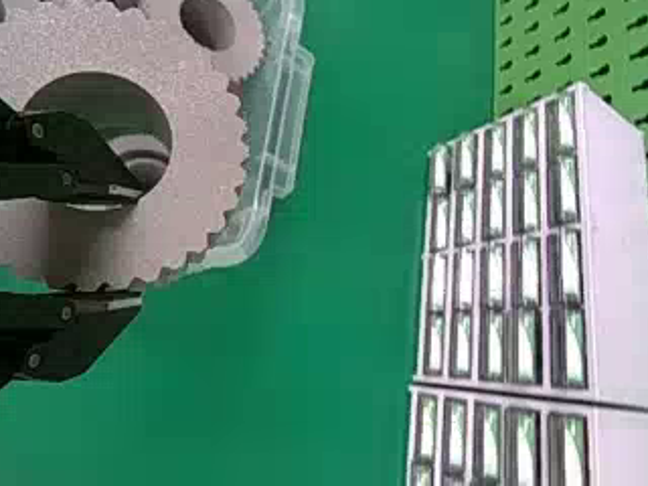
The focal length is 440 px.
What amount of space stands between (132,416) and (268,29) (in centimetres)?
36.6

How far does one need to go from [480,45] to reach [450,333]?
1.786ft

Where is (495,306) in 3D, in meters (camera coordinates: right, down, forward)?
(0.189, 0.071, 0.484)

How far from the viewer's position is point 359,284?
541 millimetres

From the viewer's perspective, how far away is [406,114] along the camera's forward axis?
644 mm

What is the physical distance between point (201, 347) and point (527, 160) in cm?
40.7

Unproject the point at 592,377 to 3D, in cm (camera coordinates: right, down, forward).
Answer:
(23.9, 12.0, 38.9)

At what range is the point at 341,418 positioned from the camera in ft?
1.617

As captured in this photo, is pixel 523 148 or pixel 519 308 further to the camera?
pixel 523 148

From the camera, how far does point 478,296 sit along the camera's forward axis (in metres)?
0.508

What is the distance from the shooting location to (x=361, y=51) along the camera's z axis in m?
0.619

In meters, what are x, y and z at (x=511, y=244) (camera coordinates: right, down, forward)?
(0.210, 0.001, 0.493)

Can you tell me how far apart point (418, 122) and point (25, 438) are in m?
0.595

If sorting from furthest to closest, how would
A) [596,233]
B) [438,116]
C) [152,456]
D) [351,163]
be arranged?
[438,116] > [351,163] > [596,233] > [152,456]

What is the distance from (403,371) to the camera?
0.555m

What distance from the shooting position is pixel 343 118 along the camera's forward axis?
57.7cm

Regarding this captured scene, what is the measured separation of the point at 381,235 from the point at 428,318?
123 mm

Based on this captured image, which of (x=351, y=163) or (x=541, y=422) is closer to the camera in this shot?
(x=541, y=422)

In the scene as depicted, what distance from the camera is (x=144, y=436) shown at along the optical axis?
0.377 meters

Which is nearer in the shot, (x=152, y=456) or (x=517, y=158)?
(x=152, y=456)

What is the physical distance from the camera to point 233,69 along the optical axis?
37.1 cm

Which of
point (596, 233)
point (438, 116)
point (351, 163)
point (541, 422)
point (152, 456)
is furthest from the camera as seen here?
point (438, 116)

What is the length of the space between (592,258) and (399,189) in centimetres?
25.8
